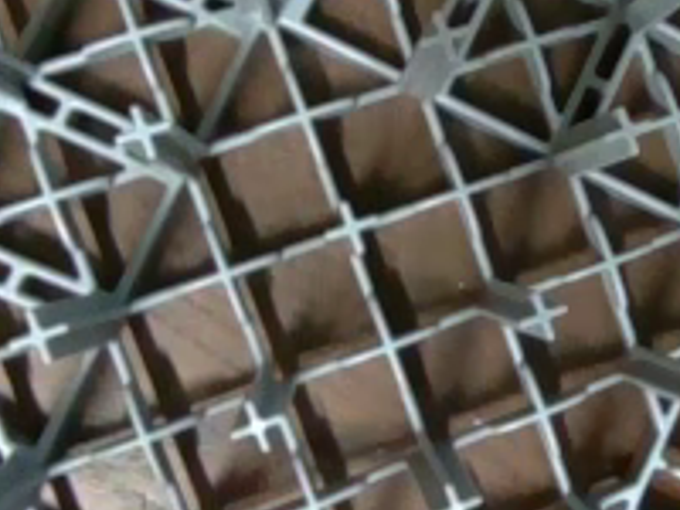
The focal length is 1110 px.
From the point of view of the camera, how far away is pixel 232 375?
369mm

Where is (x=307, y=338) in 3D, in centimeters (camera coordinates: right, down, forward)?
(-0.8, 2.7, 37.0)

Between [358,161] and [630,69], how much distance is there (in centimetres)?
9.5

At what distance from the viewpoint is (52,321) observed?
34.5 cm

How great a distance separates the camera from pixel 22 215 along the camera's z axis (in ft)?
1.196

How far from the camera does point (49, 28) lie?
36.7 centimetres

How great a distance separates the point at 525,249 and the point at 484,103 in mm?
51

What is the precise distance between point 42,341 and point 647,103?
0.653 feet

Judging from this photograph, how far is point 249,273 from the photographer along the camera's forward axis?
36.7cm

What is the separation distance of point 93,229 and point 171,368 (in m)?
0.049

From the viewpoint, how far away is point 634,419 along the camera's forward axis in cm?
36.8

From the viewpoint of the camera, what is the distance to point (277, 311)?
36.9 cm

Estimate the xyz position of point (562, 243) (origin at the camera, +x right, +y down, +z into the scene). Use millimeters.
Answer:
(75, -4, 368)

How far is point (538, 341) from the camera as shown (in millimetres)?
369

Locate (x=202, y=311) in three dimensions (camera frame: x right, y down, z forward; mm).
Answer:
(-40, 17, 367)

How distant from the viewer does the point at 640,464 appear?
36.3 cm
